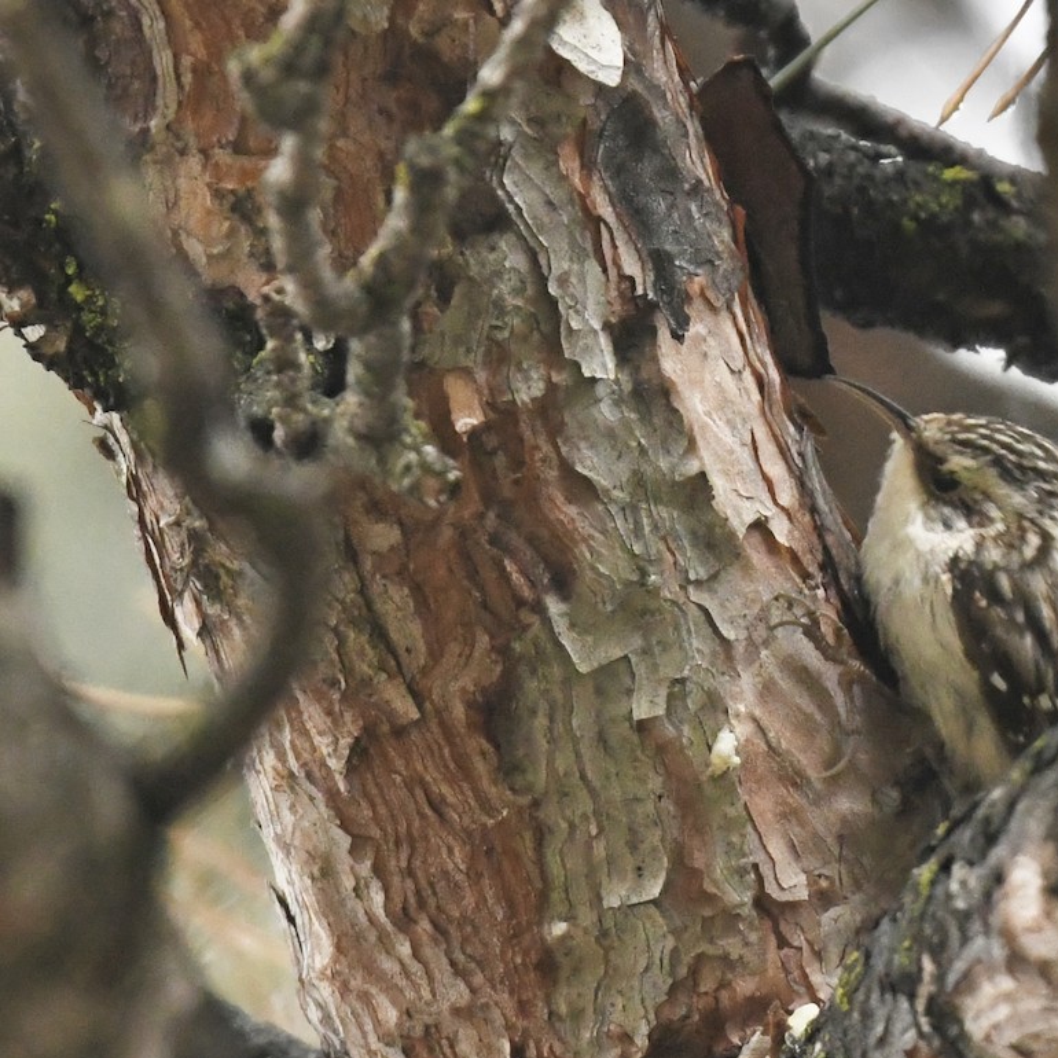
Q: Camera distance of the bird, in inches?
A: approximately 18.0 inches
